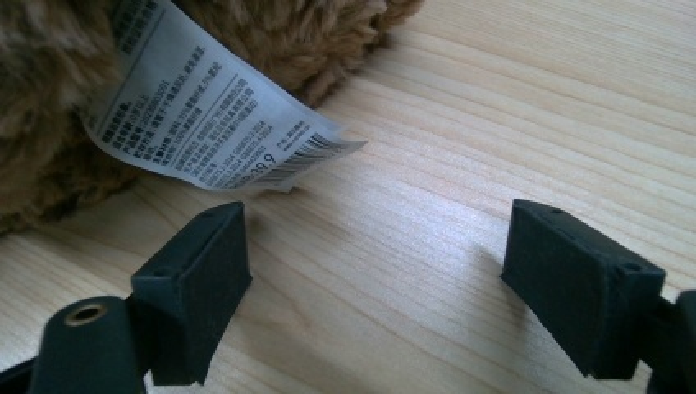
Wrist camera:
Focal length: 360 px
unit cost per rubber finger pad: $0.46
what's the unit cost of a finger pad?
$0.46 each

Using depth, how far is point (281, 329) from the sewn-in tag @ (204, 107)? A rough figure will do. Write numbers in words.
Six centimetres

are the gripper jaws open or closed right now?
The jaws are open, with a gap between them.

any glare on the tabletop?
Yes, a soft sheen near the middle

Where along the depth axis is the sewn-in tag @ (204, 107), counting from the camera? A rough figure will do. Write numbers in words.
Seven centimetres

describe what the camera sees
A brown furry item with a printed white label lies on a light wood-grain surface, with two dark gripper jaws in the foreground.

